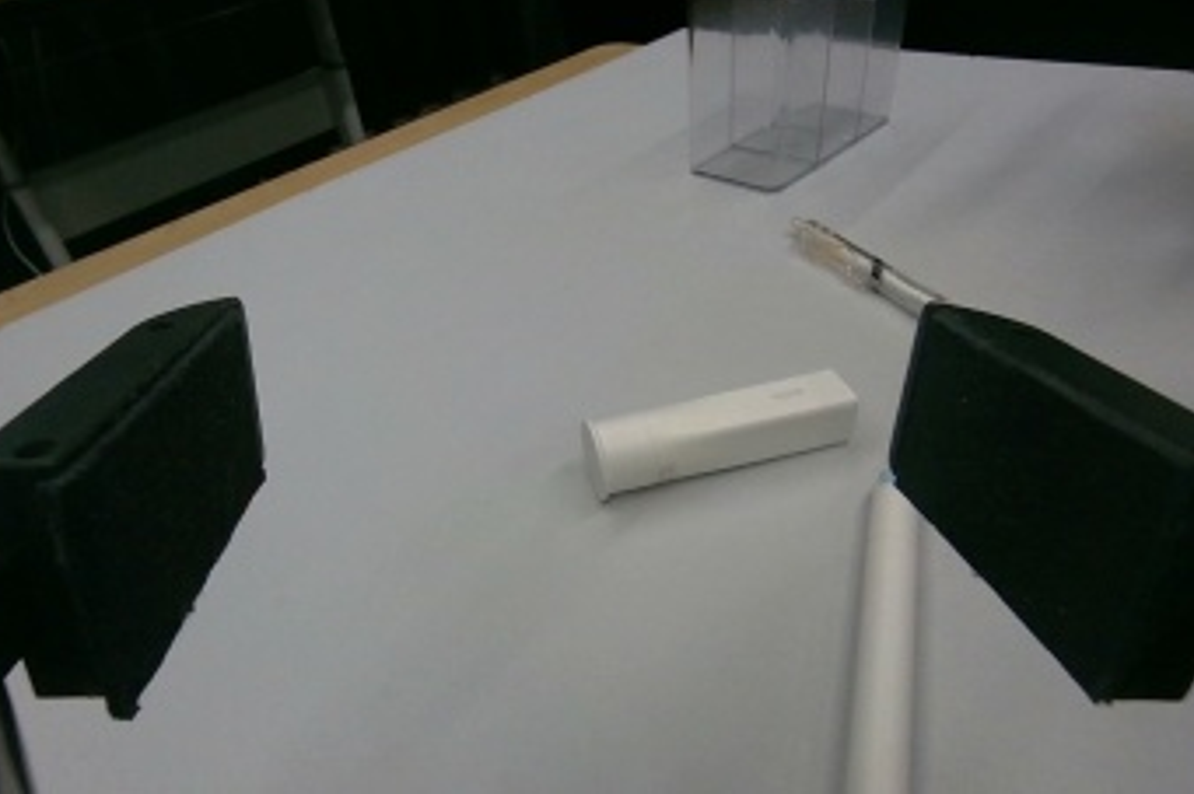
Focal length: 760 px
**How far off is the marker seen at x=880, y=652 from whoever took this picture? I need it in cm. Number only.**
18.8

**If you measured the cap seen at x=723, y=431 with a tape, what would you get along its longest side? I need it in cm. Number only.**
8.9

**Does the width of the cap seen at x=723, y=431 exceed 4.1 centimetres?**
No

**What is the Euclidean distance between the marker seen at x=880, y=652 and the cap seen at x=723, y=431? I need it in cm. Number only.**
8.0

